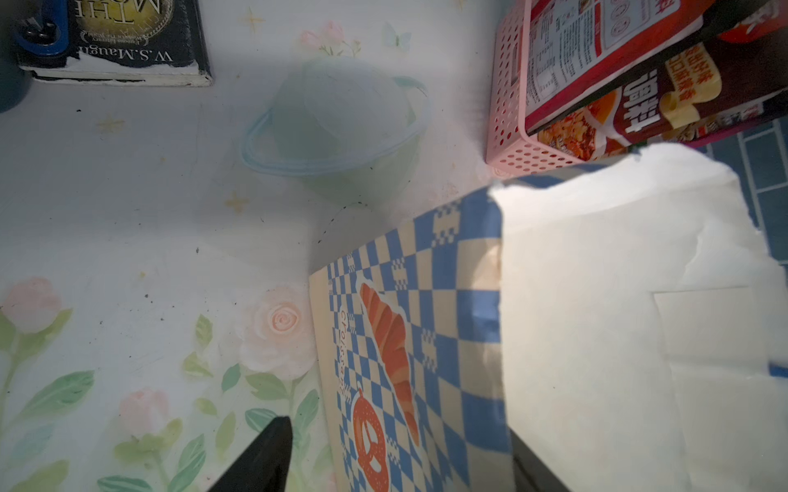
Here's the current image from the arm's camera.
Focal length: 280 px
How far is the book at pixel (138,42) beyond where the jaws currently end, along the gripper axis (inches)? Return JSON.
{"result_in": 10.9}
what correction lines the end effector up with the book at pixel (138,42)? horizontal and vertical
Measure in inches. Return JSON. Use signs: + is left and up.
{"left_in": 9.7, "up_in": 5.9}
